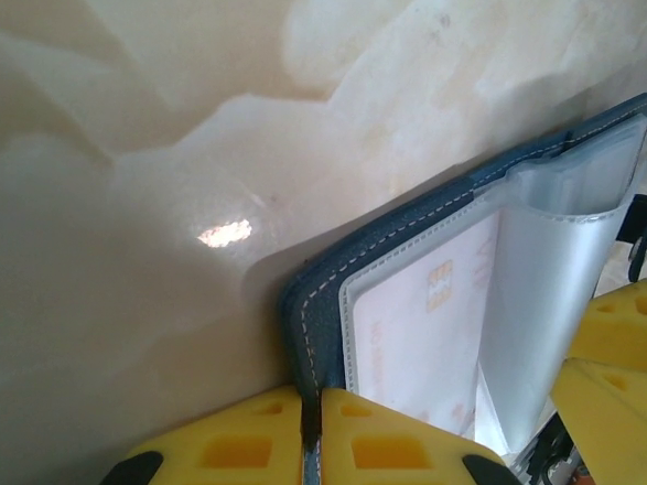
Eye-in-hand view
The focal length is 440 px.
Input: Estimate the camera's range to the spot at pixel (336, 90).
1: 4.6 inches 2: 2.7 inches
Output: 2
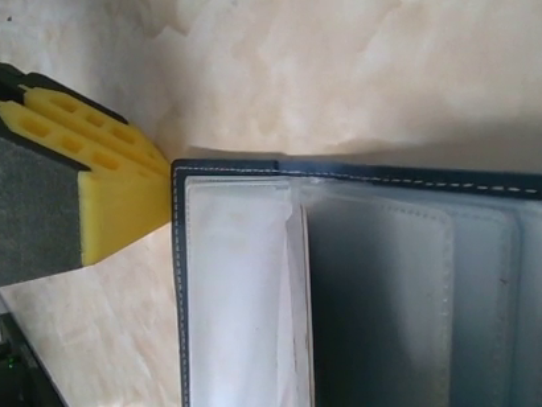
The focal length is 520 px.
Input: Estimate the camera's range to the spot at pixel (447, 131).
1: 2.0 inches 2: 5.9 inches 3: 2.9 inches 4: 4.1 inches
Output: 4
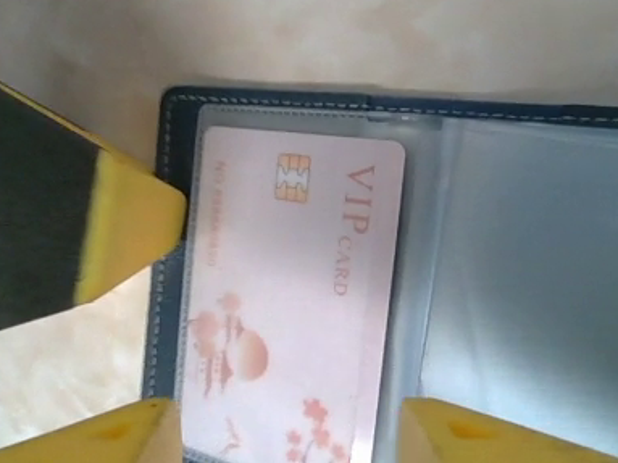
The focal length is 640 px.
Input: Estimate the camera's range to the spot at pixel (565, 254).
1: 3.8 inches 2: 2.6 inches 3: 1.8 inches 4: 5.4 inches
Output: 4
